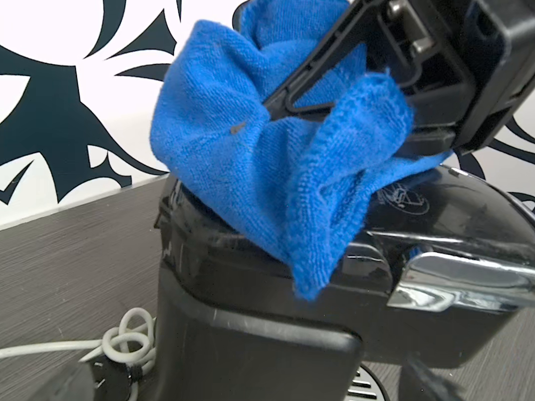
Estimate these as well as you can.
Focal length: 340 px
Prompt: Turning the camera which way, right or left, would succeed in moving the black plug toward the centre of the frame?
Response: left

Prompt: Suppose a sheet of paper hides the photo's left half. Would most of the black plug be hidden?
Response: yes

